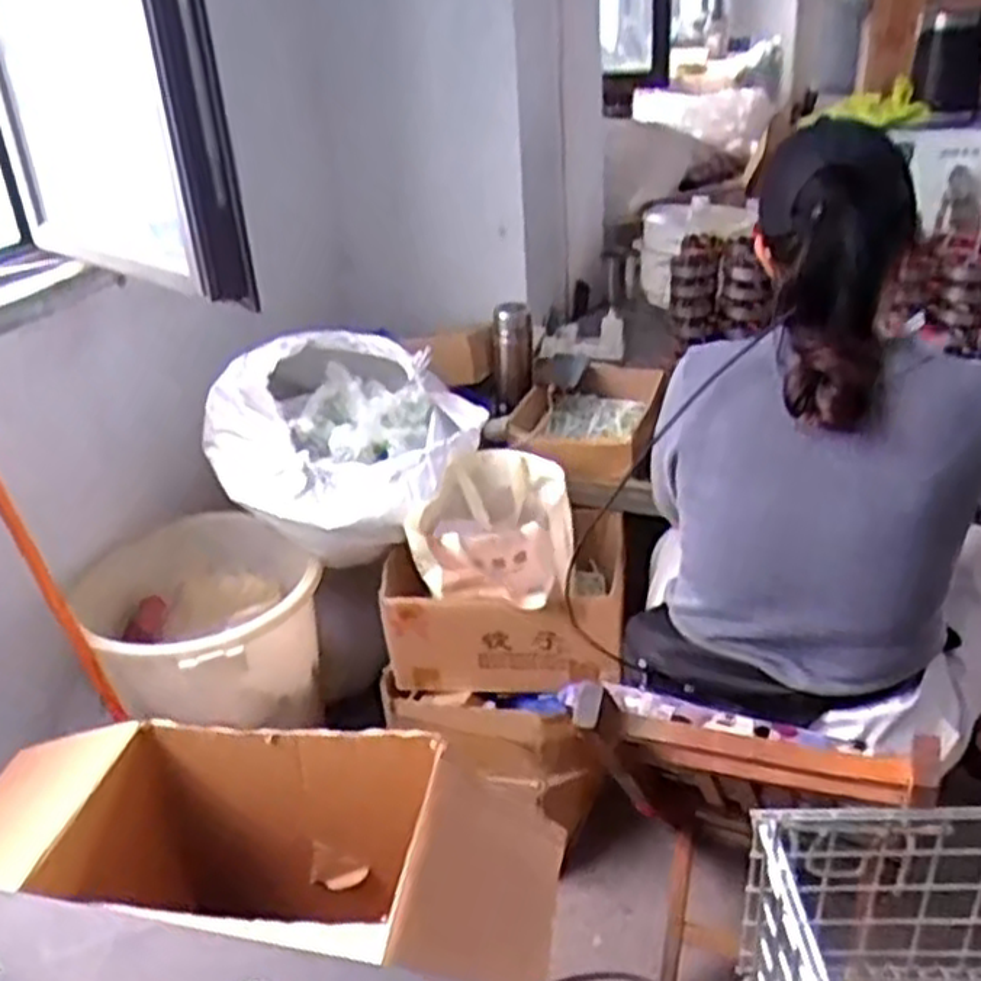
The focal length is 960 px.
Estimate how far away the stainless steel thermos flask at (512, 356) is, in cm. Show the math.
Opposite edges: (509, 301), (512, 409)
Real size ~ 20.7 cm
Apparent size = sqrt((512 - 509)**2 + (409 - 301)**2) = 108 px
Distance from the camera = focal length * real size / apparent size = 960 * 20.7 / 108 = 184.0 cm
